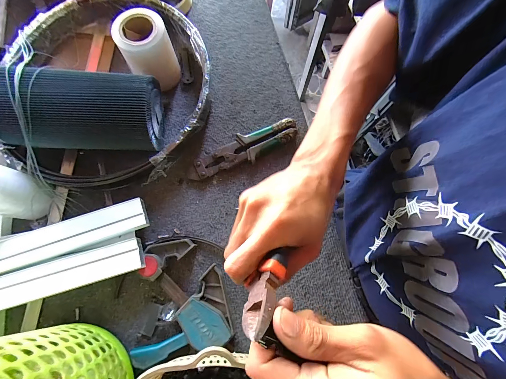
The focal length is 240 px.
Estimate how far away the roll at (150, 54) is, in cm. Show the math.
Edge pixels: (127, 9), (168, 90)
Physical size across the line of sight ≈ 15.4 cm
Size in the image = √((168 − 127)² + (90 − 9)²) = 91 px
Distance = focal length × physical size ÷ size in the image = 240 × 15.4 ÷ 91 = 40.6 cm
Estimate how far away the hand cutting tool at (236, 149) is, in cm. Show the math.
Edge pixels: (191, 167), (297, 132)
Physical size across the line of sight ≈ 19.3 cm
Size in the image = √((297 − 191)² + (167 − 132)²) = 112 px
Distance = focal length × physical size ÷ size in the image = 240 × 19.3 ÷ 112 = 41.4 cm
